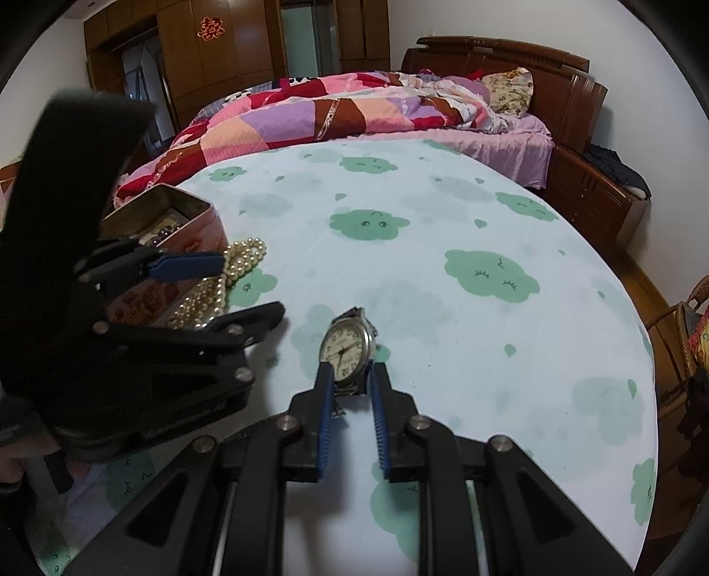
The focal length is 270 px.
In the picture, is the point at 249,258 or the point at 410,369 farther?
the point at 249,258

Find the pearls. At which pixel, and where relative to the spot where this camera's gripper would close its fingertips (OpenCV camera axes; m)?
(235, 261), offset (-0.088, -0.068, 0.069)

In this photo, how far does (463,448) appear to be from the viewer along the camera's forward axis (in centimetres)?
6.9

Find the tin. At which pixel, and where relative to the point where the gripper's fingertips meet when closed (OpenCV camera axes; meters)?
[195, 226], offset (-0.111, -0.092, 0.042)

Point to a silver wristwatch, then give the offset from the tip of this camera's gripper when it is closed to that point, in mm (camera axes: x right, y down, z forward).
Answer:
[346,349], offset (-1, -14, 0)

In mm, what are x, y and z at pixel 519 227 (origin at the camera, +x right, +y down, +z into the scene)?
(154, -66, 199)

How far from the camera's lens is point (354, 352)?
4.92 inches

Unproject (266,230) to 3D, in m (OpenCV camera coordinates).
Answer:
(-0.071, -0.064, 0.228)

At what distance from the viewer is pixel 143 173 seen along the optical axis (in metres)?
0.672

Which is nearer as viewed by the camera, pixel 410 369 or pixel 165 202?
pixel 410 369

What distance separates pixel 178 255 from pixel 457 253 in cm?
19.1

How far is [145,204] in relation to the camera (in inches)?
9.26

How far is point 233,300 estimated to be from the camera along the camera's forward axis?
7.03 inches

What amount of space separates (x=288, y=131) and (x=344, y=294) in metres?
0.819

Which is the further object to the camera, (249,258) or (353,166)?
(353,166)

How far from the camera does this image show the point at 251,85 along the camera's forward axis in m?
2.191

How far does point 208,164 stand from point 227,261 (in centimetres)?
73.6

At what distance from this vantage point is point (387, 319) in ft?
0.517

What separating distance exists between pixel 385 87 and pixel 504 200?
127.0cm

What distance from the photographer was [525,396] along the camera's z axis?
114 mm
